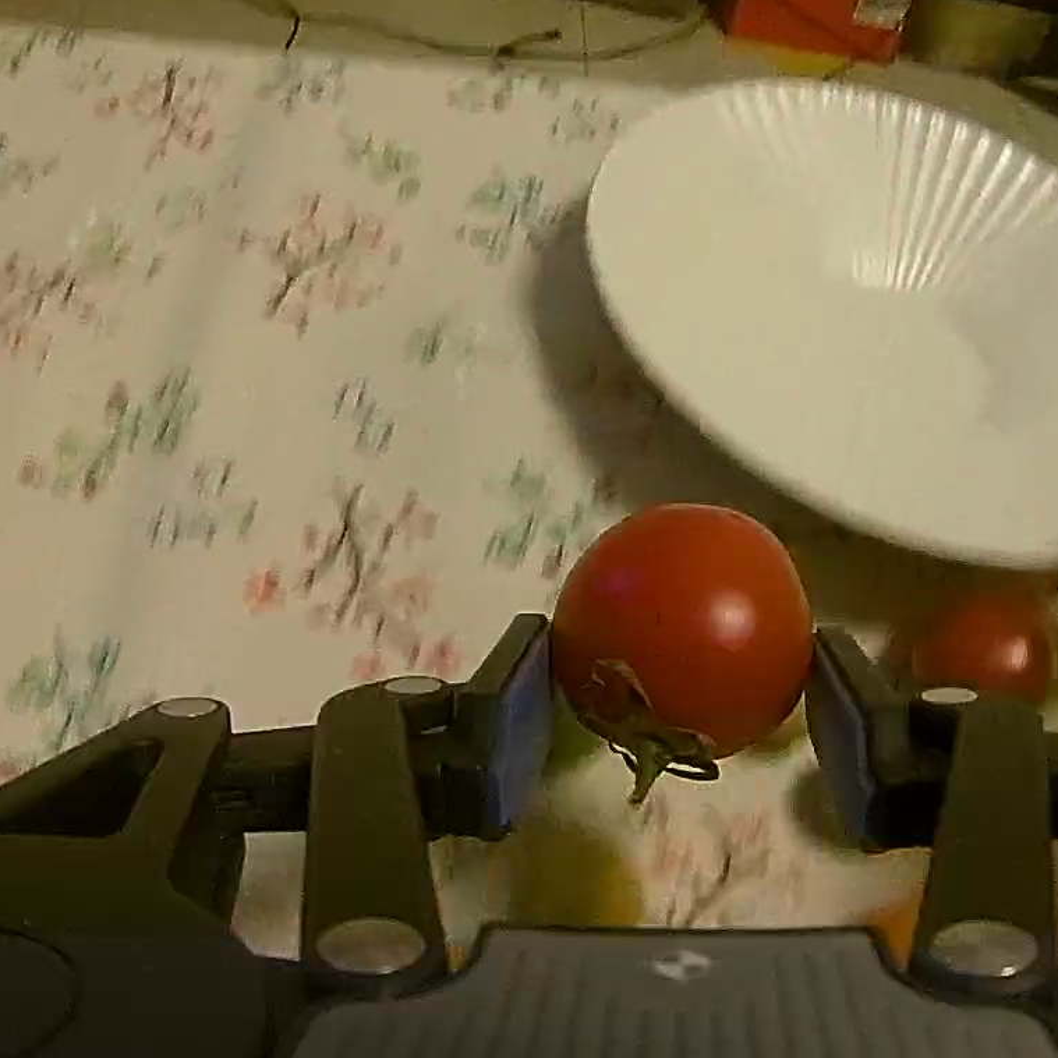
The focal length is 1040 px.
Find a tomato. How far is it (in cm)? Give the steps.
Position in the image: (685, 632)
Endpoints: (574, 710), (793, 563)
Span in pixels = √((793 − 574)² + (710 − 563)²) = 264 px
Real span ≈ 3.7 cm
Distance from the camera = focal length × real span ÷ span in pixels = 1040 × 3.7 ÷ 264 = 14.6 cm
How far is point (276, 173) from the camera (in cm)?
32.9
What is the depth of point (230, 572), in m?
0.23
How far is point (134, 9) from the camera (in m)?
1.01
